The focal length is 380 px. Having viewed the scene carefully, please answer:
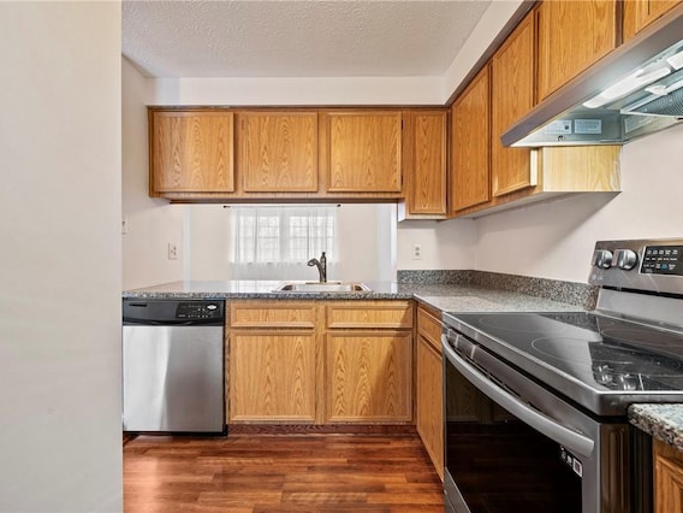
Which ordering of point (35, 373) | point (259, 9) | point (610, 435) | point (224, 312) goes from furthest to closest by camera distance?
1. point (224, 312)
2. point (259, 9)
3. point (610, 435)
4. point (35, 373)

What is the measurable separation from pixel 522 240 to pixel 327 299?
114 centimetres

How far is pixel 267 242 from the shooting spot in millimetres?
5399

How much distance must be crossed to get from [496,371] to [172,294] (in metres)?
1.82

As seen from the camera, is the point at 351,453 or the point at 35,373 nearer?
the point at 35,373

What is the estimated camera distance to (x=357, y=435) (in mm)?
2313

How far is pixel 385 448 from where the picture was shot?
85.1 inches

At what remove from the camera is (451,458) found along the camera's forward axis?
148cm

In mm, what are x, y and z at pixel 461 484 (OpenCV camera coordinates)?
(423, 810, 1386)

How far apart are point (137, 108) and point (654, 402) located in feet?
9.42

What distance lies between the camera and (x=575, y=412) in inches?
30.2

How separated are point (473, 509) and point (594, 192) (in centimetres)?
123

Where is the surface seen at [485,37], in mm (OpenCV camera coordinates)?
(726, -1108, 1982)

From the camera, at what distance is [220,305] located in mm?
2257

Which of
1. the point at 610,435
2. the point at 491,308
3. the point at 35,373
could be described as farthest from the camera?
the point at 491,308

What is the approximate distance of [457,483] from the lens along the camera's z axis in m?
1.42

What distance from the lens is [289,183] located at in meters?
2.60

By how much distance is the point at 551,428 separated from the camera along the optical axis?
32.1 inches

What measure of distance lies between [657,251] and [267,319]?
1.82 metres

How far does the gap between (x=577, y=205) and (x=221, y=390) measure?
6.83 ft

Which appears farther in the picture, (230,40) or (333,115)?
(333,115)

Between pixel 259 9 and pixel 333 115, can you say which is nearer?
pixel 259 9

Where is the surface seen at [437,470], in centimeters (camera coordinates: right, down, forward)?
(45, 101, 183)
